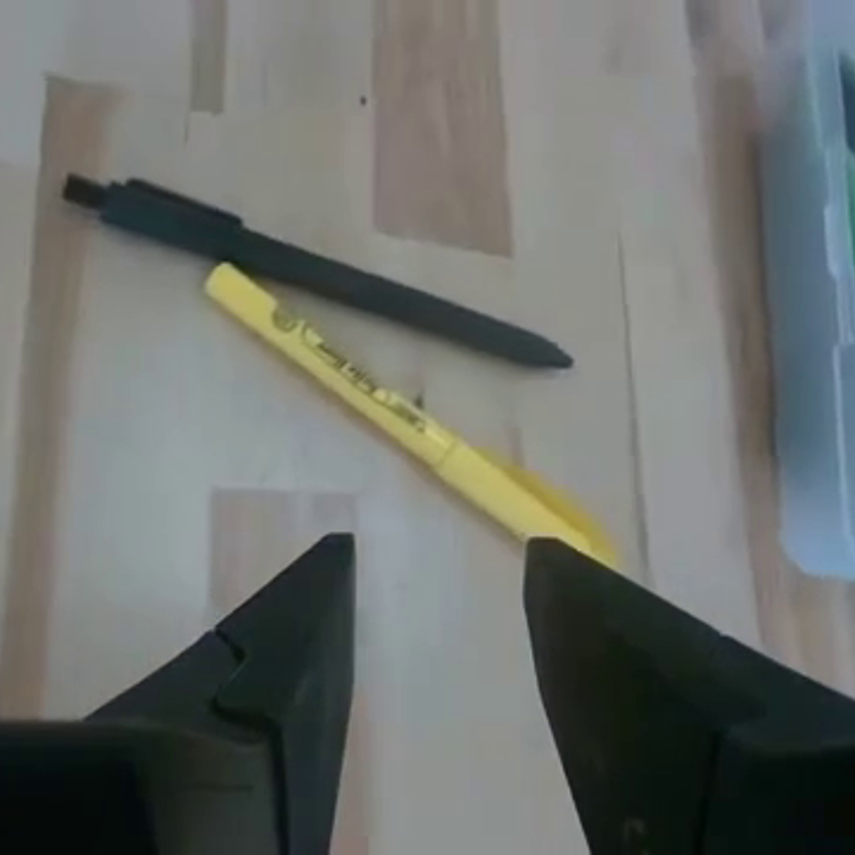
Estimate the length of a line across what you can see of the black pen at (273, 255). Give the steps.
True size ≈ 14.4 cm
Edges: (68, 182), (571, 361)
Size in the image = √((571 - 68)² + (361 - 182)²) = 534 px
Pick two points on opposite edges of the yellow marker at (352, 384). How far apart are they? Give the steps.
True size ≈ 13.6 cm
Edges: (208, 283), (612, 566)
Size in the image = √((612 - 208)² + (566 - 283)²) = 493 px
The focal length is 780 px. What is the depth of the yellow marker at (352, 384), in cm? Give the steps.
Distance from the camera = focal length · true size / size in the image = 780 · 13.6 / 493 = 21.5 cm
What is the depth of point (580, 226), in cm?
25.1
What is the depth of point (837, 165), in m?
0.253
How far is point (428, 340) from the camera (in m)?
0.218
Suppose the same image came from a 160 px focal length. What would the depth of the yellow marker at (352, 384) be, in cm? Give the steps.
Distance from the camera = focal length · true size / size in the image = 160 · 13.6 / 493 = 4.4 cm
